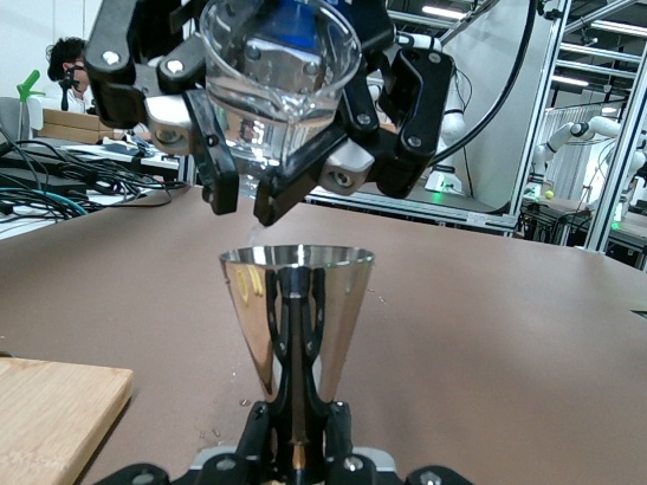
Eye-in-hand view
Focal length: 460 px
In this image, the depth of the spot at [243, 21] is roughly 19.7 cm.
Of the shiny steel jigger at [296, 304] and the spot at [24, 361], the more remote from the camera is the spot at [24, 361].
Seen from the camera, of the spot at [247, 327] and the spot at [318, 172] the further one is the spot at [318, 172].
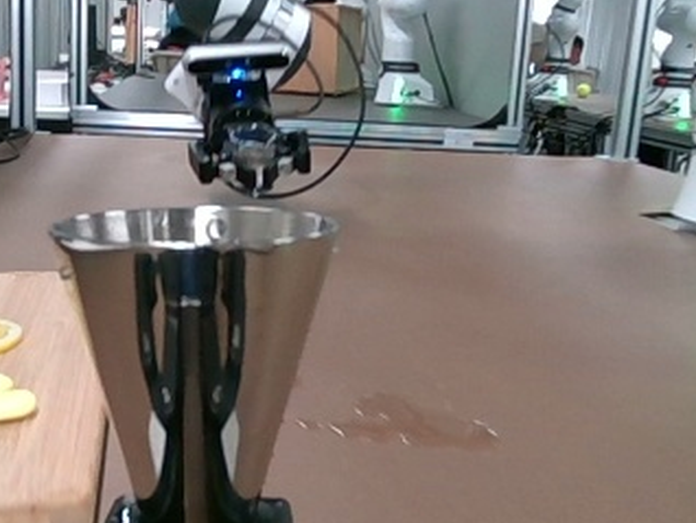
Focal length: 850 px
In this image, the depth of the spot at [465, 110] is roughly 276.9 cm.
Of the jigger at [195, 318] and the spot at [381, 158], the more remote from the camera is the spot at [381, 158].
Seen from the camera, of the spot at [143, 368] and the spot at [99, 147] the further one is the spot at [99, 147].
